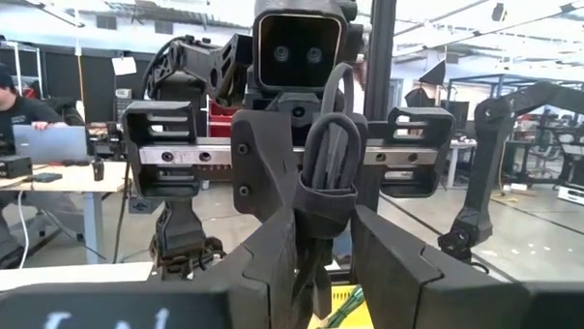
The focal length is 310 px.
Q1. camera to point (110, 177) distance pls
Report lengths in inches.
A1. Somewhere near 70.0 inches.

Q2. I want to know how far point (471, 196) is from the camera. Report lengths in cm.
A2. Approximately 67.2 centimetres.

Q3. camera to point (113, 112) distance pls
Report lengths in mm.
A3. It's about 4407 millimetres away.

